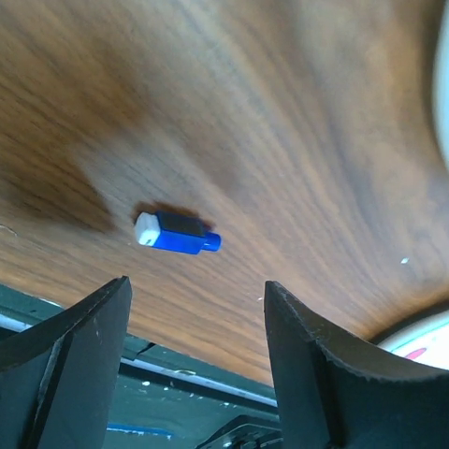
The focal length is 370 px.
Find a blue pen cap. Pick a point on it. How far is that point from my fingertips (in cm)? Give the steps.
Where the fingertips would meet: at (195, 287), depth ≈ 14.8 cm
Blue pen cap: at (177, 234), depth ≈ 15.6 cm
Ahead = object depth - fingertip depth = 15.6 - 14.8 = 0.8 cm
Right of the fingertips ≈ -0.8 cm
Down from the fingertips ≈ -2.1 cm
Distance = √(ahead² + right² + down²) = √(0.8² + (-0.8)² + (-2.1)²) = 2.4 cm
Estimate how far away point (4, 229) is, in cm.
14.3
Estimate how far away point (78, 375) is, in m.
0.090
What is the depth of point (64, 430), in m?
0.082
